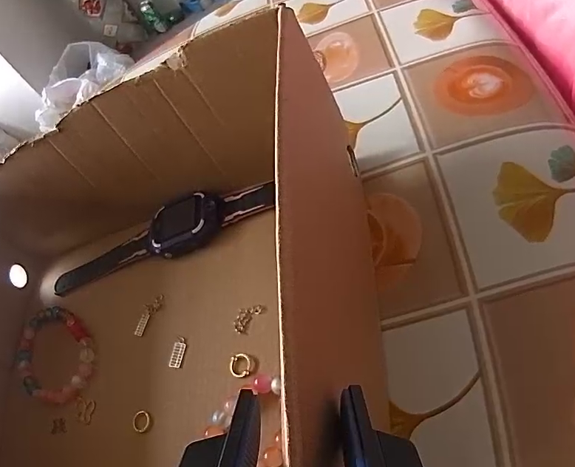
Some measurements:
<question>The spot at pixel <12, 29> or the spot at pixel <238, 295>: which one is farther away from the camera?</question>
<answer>The spot at pixel <12, 29></answer>
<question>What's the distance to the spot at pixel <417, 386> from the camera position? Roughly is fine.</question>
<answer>19 centimeters</answer>
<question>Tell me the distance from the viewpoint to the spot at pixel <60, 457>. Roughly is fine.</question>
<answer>25 centimeters</answer>
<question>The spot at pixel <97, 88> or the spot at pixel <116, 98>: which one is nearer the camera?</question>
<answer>The spot at pixel <116, 98></answer>
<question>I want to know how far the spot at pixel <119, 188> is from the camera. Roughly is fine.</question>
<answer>30 centimeters</answer>
